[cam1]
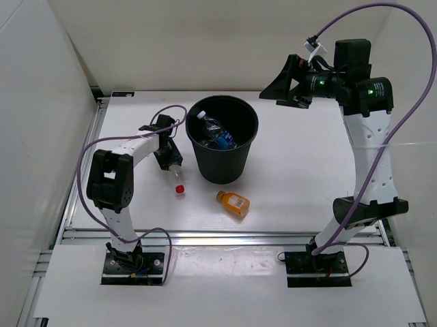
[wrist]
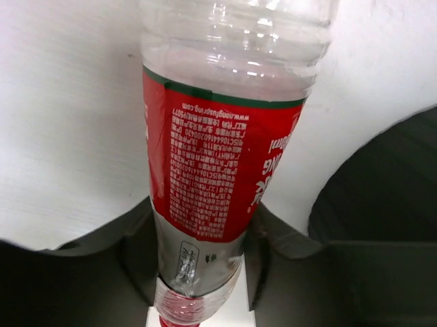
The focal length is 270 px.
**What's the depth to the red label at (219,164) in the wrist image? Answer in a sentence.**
The distance between the lens and the red label at (219,164) in the wrist image is 3.2 inches.

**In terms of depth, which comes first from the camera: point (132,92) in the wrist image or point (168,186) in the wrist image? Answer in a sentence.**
Depth-wise, of point (132,92) in the wrist image and point (168,186) in the wrist image, the nearer is point (168,186) in the wrist image.

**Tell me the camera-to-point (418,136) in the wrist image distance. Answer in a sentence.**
Point (418,136) in the wrist image sits 6.1 inches from the camera.

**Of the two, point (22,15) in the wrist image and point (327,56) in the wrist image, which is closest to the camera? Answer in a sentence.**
Between point (22,15) in the wrist image and point (327,56) in the wrist image, the one more in the foreground is point (22,15) in the wrist image.

